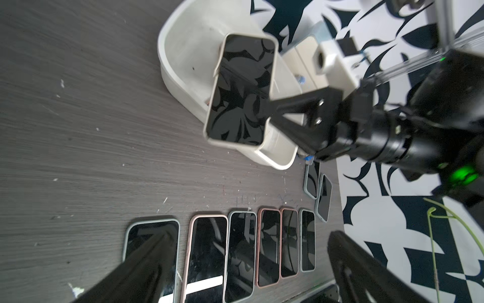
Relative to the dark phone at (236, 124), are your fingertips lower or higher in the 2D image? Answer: lower
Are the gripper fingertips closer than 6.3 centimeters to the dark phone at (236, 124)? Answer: no
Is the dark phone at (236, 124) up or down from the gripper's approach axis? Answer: up
